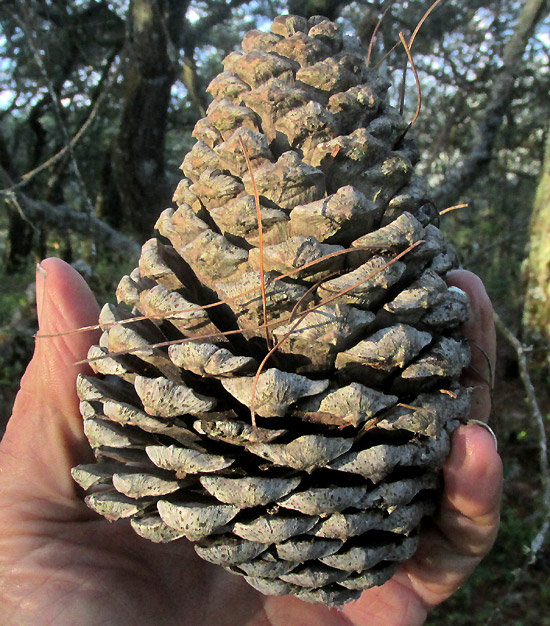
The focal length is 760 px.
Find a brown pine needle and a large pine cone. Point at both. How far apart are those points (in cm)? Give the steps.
Brown pine needle: at (199, 306), depth ~ 22.5 cm
Large pine cone: at (333, 360), depth ~ 22.4 cm
Gap in the image plane ~ 4.3 cm
Depth gap = 22.5 - 22.4 = 0.1 cm
Total distance = sqrt(gap in the image plane**2 + depth gap**2) = sqrt(4.3**2 + 0.1**2) = 4.3 cm
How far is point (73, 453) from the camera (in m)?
0.284
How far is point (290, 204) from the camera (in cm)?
22.4
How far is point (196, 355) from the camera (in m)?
0.216
